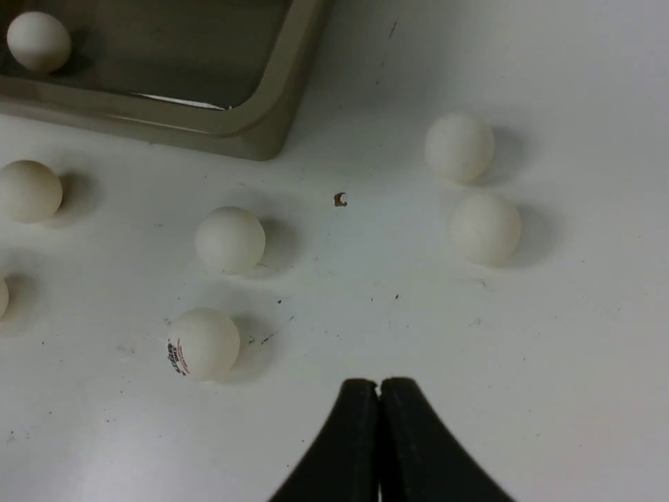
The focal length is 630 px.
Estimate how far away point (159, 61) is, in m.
0.46
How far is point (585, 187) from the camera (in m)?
0.38
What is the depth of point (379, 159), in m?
0.40
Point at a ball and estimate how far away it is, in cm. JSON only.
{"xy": [458, 147], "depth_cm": 35.8}
